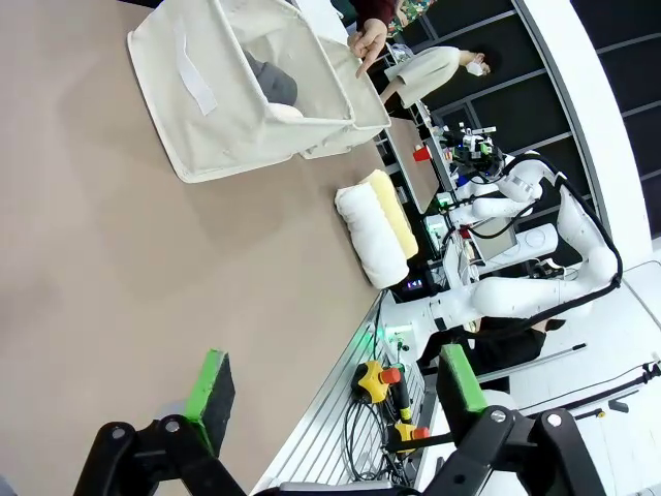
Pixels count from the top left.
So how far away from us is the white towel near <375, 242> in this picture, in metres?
0.714 m
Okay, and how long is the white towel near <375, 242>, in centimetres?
20.5 cm
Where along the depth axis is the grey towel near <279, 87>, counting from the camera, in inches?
20.6 in
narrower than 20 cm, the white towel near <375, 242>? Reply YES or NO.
YES
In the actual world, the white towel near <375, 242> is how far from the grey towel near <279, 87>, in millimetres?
339 mm
